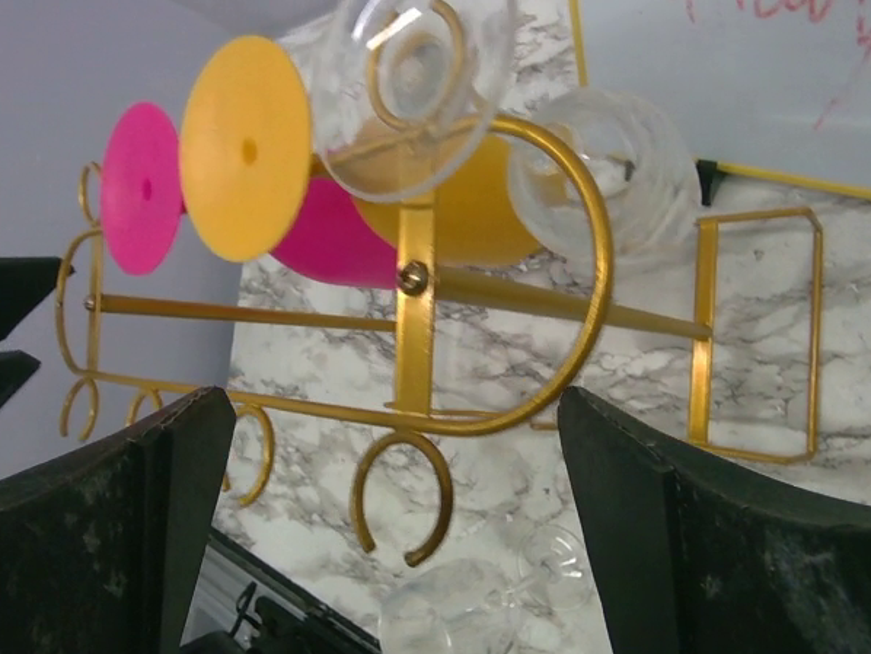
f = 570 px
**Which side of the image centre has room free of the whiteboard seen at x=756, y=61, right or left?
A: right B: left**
B

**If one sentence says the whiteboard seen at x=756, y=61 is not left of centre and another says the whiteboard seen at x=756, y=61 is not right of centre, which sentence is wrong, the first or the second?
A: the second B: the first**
A

